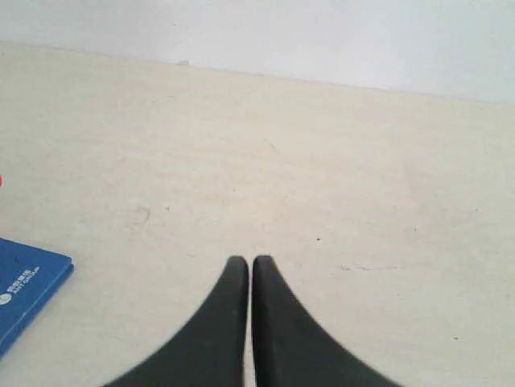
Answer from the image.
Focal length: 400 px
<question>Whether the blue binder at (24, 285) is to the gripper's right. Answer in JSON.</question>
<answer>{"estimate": false}</answer>
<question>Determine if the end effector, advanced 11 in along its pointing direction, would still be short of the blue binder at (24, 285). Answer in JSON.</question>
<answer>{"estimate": false}</answer>
